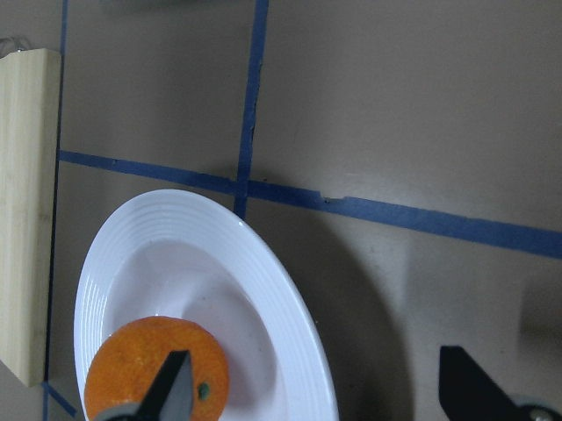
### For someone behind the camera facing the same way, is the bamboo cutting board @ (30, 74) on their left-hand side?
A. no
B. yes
B

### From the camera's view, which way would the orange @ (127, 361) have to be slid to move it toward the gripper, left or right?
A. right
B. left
A

